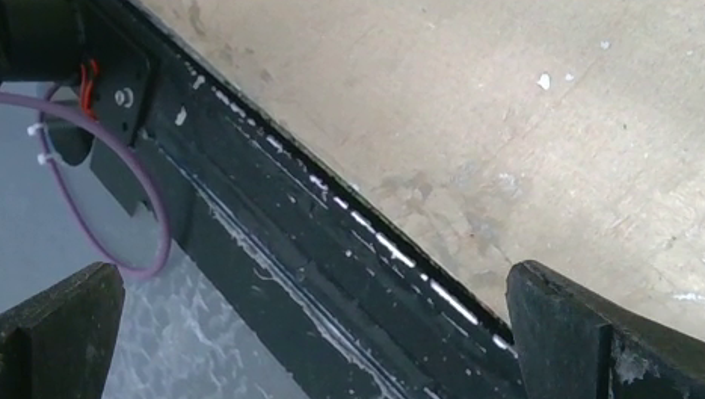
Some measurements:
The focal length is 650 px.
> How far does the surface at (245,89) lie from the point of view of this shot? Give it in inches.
About 14.9 inches.
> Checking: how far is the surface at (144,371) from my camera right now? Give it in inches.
19.0 inches or so.
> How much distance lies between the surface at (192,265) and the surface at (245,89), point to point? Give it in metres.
roughly 0.124 metres
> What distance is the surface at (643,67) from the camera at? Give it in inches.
I'd estimate 9.5 inches.
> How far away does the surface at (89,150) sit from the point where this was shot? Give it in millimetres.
About 491 millimetres from the camera.
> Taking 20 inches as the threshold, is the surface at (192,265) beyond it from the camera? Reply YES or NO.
NO
